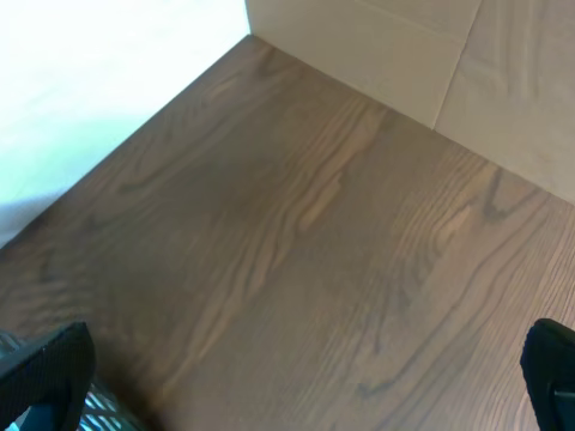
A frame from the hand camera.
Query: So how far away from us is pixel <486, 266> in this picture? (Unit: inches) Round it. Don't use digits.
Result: twenty-one inches
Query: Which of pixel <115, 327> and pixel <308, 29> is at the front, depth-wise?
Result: pixel <115, 327>
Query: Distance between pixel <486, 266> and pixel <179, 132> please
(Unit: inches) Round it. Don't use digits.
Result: twenty-one inches
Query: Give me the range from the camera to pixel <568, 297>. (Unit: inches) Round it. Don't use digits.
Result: twenty inches
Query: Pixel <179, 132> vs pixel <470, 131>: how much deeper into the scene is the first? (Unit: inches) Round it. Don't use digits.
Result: four inches
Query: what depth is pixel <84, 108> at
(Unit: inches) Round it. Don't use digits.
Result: twenty-three inches
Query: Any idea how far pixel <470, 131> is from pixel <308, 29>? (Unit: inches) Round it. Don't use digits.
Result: twelve inches
